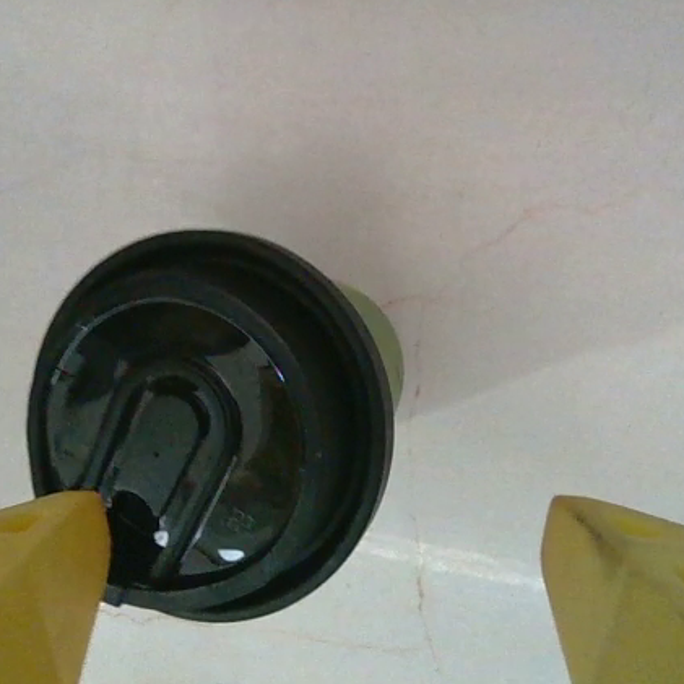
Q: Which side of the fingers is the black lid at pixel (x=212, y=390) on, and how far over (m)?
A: Left by 0.023 metres
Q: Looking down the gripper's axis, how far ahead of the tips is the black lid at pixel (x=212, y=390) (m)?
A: Roughly 0.037 metres
